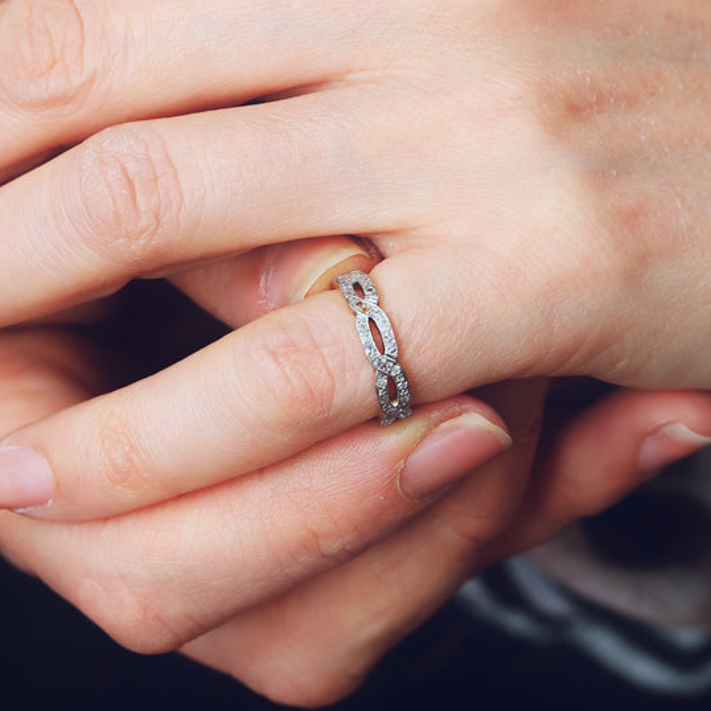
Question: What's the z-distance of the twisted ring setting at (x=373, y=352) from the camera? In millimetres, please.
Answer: Approx. 185 mm

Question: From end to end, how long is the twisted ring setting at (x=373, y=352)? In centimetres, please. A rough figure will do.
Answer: Approx. 2 cm

